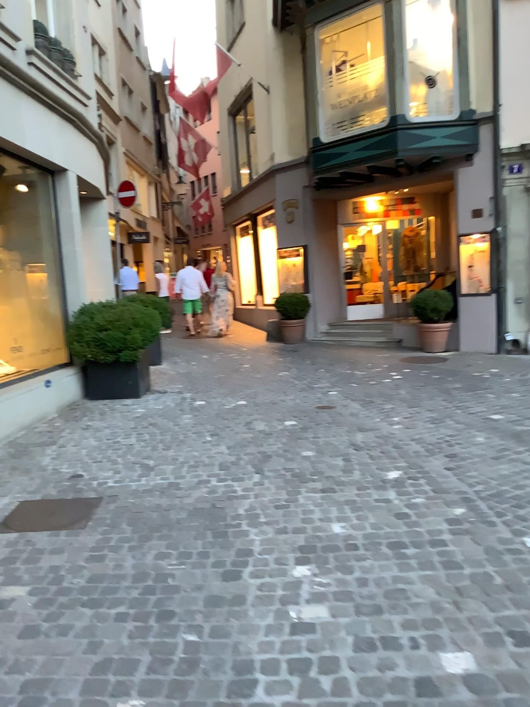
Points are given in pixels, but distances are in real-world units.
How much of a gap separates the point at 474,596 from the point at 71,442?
3.52 metres

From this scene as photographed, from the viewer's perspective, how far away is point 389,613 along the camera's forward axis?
2.27 m

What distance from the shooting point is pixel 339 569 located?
2.65 meters

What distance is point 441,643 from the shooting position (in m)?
2.06

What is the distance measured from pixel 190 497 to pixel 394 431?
6.91 ft

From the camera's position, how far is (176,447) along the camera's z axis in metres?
4.69

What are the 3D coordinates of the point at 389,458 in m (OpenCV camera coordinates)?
(0.91, 0.82, 4.24)

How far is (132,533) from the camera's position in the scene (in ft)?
10.2

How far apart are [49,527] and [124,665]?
1420 mm

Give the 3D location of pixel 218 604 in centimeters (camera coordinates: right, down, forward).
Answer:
(-19, 106, 240)

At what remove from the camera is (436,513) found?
3.21 m

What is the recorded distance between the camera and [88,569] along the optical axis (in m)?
2.73

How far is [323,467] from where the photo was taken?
13.5 ft

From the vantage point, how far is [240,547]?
292 centimetres

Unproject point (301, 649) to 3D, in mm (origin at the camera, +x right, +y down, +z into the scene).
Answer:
(131, 1068, 2066)

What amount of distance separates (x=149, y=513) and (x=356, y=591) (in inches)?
55.0
